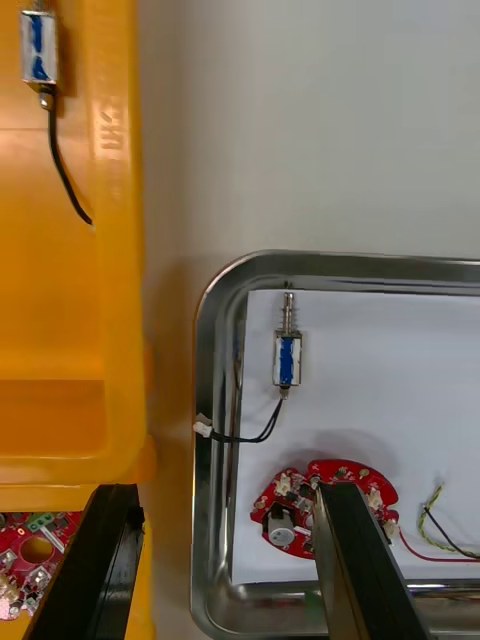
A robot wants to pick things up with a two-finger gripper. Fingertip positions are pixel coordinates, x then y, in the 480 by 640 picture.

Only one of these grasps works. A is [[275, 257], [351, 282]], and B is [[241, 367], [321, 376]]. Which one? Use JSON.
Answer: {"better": "B", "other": "misses"}

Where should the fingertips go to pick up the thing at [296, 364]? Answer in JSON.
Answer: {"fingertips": [[252, 348], [316, 352]]}

